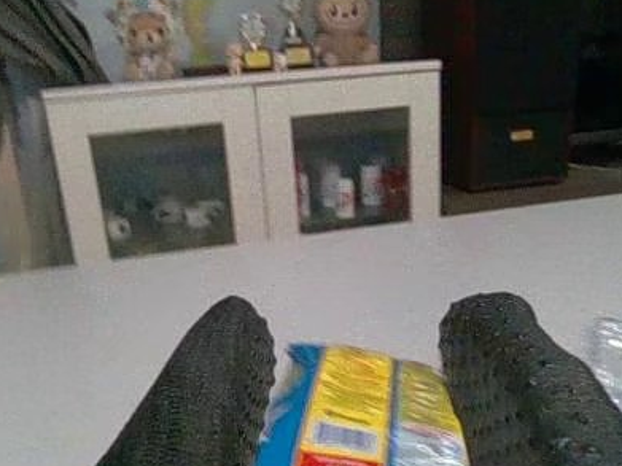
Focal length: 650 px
Estimate depth: the snack packet @ [365, 420]. Answer: 11.4 inches
Which one is more in the foreground, the spot at [250, 420] or the spot at [295, 164]? Answer: The spot at [250, 420]
What distance is the spot at [91, 142] from the camera at? Answer: 42.2 inches
Could you tell me how far apart the spot at [295, 164] and the snack packet @ [365, 420] really are? Answer: 35.8 inches
what depth is the spot at [236, 143] at Answer: 44.6 inches
Depth estimate for the spot at [32, 10], please. Answer: 48.8 inches
